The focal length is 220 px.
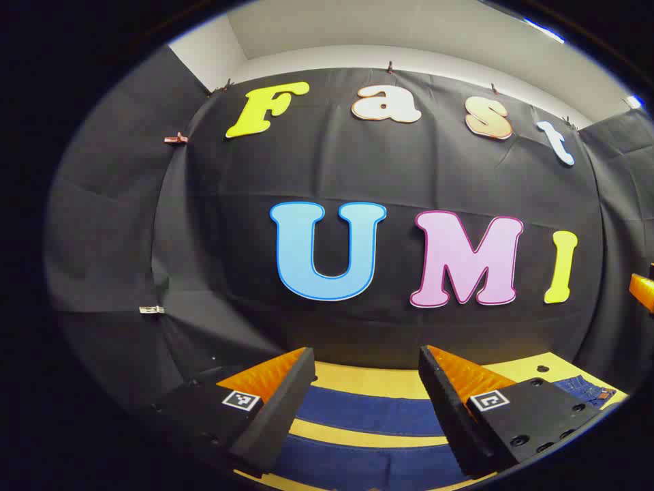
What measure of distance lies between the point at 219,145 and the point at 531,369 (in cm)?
157.8

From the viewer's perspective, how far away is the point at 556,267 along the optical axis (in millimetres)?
431

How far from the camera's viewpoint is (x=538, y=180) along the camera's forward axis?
458 mm

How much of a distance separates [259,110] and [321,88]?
253 mm

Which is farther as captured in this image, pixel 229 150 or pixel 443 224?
pixel 229 150

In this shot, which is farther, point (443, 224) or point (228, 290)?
point (228, 290)

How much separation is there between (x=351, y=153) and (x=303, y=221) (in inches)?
10.64

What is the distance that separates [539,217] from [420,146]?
0.49 m

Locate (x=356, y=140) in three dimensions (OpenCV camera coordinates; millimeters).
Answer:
(77, -370, 599)

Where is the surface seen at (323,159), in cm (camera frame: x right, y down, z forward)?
(-2.0, -29.0, 61.3)

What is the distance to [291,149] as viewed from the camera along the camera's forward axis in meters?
0.63

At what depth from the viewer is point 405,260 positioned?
1.841 feet

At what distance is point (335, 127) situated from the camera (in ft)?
2.01

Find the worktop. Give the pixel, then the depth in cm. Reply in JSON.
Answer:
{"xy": [368, 381], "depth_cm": 55.4}

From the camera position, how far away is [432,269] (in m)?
0.54

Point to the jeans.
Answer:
(368, 415)

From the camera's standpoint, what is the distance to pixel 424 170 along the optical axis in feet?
1.84

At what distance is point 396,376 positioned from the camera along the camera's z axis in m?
0.56
